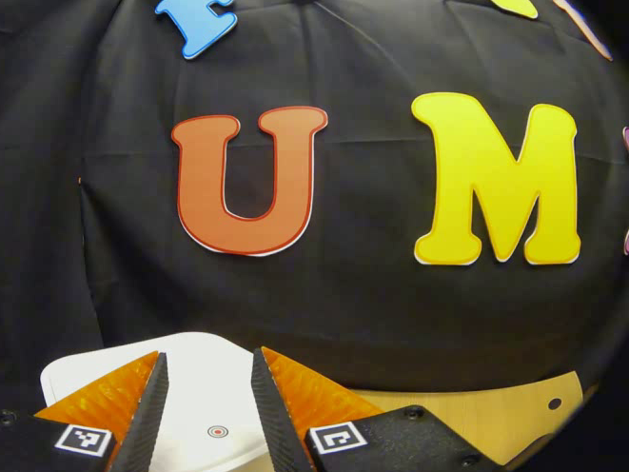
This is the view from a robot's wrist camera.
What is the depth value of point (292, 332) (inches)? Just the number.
21.0

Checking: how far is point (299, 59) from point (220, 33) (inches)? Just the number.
8.1

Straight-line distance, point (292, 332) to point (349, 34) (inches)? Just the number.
24.9

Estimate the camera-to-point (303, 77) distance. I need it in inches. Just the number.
19.1

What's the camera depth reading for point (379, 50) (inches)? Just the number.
17.7

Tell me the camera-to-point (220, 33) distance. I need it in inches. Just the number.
19.7

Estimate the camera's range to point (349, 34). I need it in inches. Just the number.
17.9

